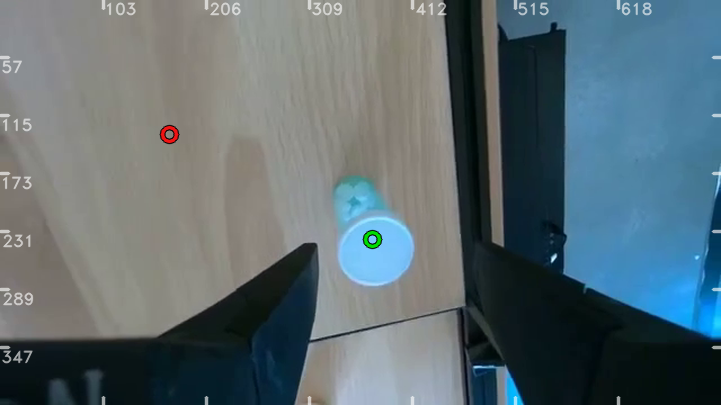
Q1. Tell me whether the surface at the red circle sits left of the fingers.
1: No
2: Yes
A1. 2

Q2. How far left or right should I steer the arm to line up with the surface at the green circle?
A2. 0.6 centimetres to the left

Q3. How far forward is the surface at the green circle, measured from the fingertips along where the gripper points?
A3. 1.2 centimetres

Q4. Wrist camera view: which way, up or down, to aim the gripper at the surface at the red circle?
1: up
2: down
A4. 1

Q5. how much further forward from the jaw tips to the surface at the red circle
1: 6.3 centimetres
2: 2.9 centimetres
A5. 1

